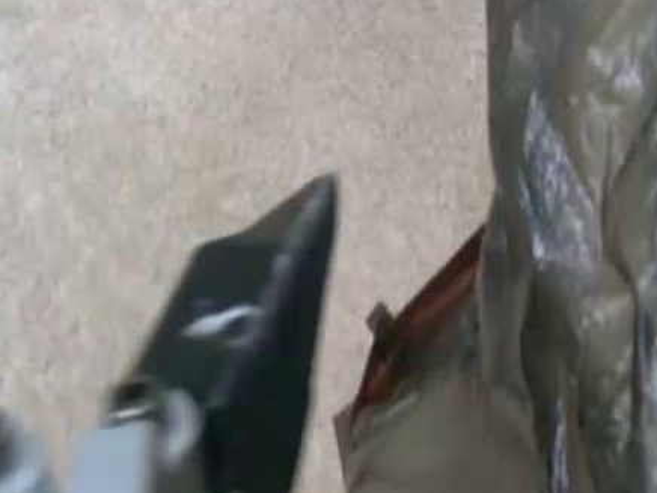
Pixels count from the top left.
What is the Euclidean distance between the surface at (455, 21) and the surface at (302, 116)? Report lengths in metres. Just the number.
0.085
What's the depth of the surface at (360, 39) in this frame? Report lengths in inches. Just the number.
13.6
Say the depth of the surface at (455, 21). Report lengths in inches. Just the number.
14.0
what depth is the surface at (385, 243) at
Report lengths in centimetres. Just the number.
32.1
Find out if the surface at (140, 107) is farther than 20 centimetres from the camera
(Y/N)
Y.
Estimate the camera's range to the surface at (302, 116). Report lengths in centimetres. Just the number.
33.4
